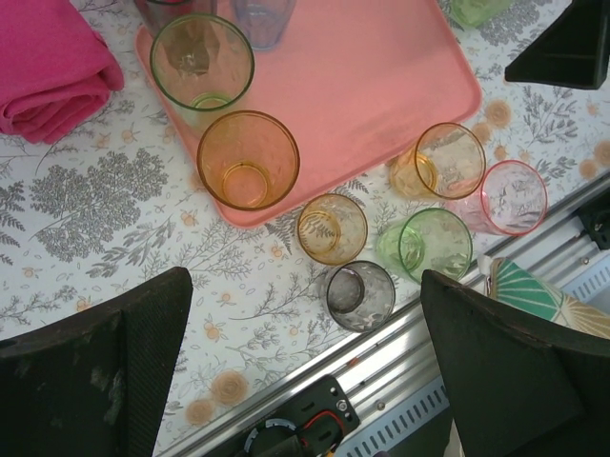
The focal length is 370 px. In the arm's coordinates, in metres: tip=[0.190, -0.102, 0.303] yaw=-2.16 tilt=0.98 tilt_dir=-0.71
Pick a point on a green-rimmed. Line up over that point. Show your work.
Green-rimmed: at (201, 60)
Where the gripper would land: (263, 268)
Error right in the image ~ -0.067 m
Error up in the image ~ 0.202 m
Image right, in the arm's axes = (cos(yaw), sin(yaw)) = (cos(-2.16), sin(-2.16)) = (-0.556, -0.831)
Image up, in the arm's axes = (-sin(yaw), cos(yaw)) = (0.831, -0.556)
Move = error right * image right + error up * image up = -0.067 * (-0.556, -0.831) + 0.202 * (0.831, -0.556) = (0.205, -0.057) m
New position = tip + move = (0.190, -0.102) + (0.205, -0.057) = (0.395, -0.159) m
Length of the move = sqrt(0.205**2 + (-0.057)**2) = 0.213 m
Already lined up (within 0.02 m)? 0.213 >= 0.02, so no
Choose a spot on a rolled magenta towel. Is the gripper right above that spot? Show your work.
Rolled magenta towel: at (47, 68)
Where the gripper would land: (263, 268)
Error right in the image ~ -0.210 m
Error up in the image ~ 0.188 m
Image right, in the arm's axes = (cos(yaw), sin(yaw)) = (cos(-2.16), sin(-2.16)) = (-0.556, -0.831)
Image up, in the arm's axes = (-sin(yaw), cos(yaw)) = (0.831, -0.556)
Move = error right * image right + error up * image up = -0.210 * (-0.556, -0.831) + 0.188 * (0.831, -0.556) = (0.273, 0.070) m
New position = tip + move = (0.190, -0.102) + (0.273, 0.070) = (0.463, -0.032) m
Length of the move = sqrt(0.273**2 + 0.070**2) = 0.282 m
Lined up (within 0.02 m)? 0.282 >= 0.02, so no
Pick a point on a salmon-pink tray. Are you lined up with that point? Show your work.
Salmon-pink tray: at (381, 77)
Where the gripper would land: (263, 268)
Error right in the image ~ 0.148 m
Error up in the image ~ 0.246 m
Image right, in the arm's axes = (cos(yaw), sin(yaw)) = (cos(-2.16), sin(-2.16)) = (-0.556, -0.831)
Image up, in the arm's axes = (-sin(yaw), cos(yaw)) = (0.831, -0.556)
Move = error right * image right + error up * image up = 0.148 * (-0.556, -0.831) + 0.246 * (0.831, -0.556) = (0.122, -0.260) m
New position = tip + move = (0.190, -0.102) + (0.122, -0.260) = (0.312, -0.362) m
Length of the move = sqrt(0.122**2 + (-0.260)**2) = 0.287 m
Lined up (within 0.02 m)? 0.287 >= 0.02, so no
